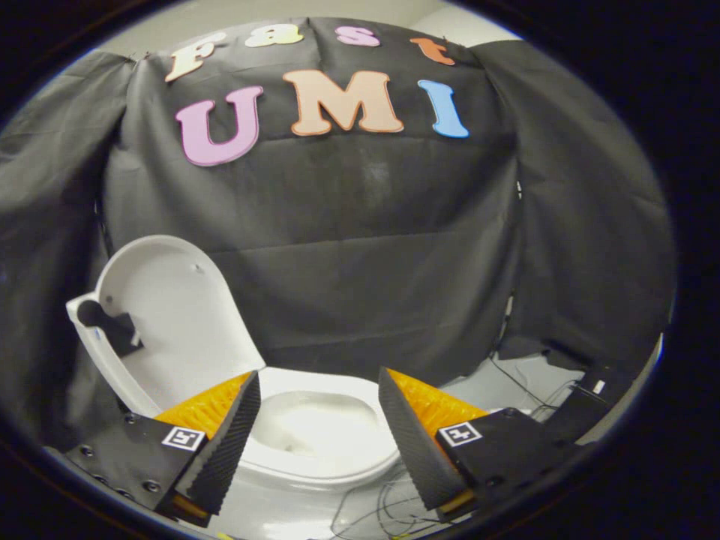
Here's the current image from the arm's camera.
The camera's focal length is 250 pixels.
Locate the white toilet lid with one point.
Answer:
<168, 315>
